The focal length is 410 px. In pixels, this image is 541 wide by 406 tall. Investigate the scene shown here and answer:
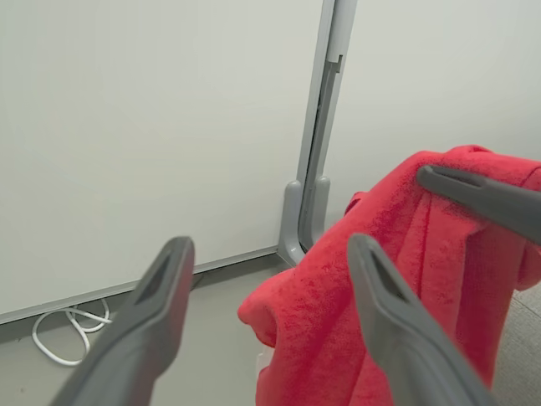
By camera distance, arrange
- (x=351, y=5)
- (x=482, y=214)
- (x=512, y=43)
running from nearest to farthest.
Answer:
(x=482, y=214) → (x=351, y=5) → (x=512, y=43)

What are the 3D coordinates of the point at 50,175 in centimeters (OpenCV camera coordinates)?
(-33.6, -4.2, 62.9)

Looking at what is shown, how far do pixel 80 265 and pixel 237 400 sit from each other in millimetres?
361

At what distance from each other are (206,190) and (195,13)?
0.306 meters

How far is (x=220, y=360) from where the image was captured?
74.1 cm

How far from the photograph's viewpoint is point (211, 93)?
705 millimetres

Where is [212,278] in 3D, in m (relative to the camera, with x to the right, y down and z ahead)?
(-0.133, 0.177, 0.948)

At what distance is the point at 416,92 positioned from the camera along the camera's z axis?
0.947 m

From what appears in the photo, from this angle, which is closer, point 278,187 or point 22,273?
point 22,273

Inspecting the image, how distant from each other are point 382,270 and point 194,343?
0.746m

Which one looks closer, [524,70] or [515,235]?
[515,235]

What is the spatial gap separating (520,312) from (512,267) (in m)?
0.309

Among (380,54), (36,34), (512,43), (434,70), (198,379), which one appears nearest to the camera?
(36,34)

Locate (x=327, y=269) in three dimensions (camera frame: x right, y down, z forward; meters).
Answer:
(0.028, 0.032, 0.196)

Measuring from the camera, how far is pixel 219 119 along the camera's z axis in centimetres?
73.3

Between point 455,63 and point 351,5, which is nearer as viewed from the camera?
point 351,5

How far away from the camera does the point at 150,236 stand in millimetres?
766

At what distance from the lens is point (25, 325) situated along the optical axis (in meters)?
0.769

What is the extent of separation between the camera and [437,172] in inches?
7.09

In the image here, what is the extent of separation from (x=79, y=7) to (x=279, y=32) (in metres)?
0.319

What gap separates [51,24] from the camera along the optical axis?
54.6 cm

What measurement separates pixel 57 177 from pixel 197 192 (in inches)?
9.42

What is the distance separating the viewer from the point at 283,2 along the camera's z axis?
2.281 feet
